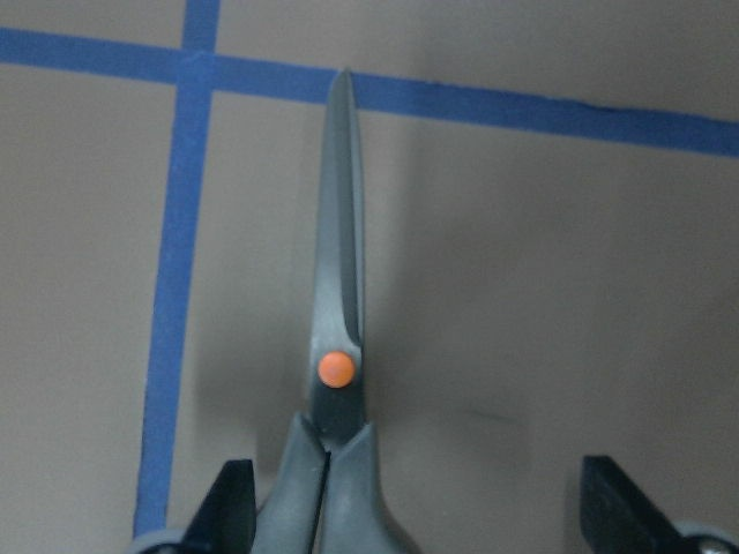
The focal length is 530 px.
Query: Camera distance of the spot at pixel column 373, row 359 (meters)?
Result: around 0.157 m
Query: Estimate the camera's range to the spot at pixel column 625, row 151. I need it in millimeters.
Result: around 147 mm
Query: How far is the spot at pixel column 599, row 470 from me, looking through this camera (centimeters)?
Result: around 13.5 cm
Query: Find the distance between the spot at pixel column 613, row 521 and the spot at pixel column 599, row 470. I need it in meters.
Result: around 0.013 m
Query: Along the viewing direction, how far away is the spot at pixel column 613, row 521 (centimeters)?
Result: around 12.6 cm
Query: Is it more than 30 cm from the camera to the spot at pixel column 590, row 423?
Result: no
